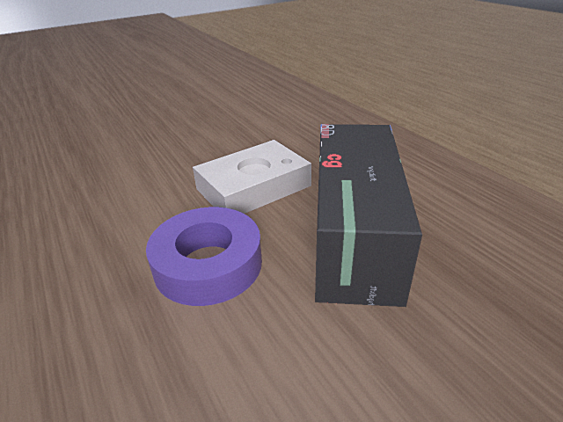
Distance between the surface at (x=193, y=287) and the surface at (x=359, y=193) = 4 inches
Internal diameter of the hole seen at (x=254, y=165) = 1 inch
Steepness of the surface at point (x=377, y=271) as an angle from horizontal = 90°
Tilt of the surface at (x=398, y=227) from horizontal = 1°
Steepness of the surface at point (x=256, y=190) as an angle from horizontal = 89°
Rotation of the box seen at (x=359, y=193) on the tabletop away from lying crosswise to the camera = 85°
